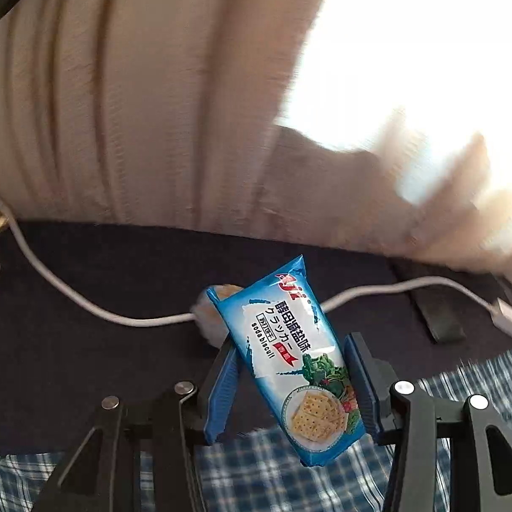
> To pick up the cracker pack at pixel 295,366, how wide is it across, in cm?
Close to 4cm.
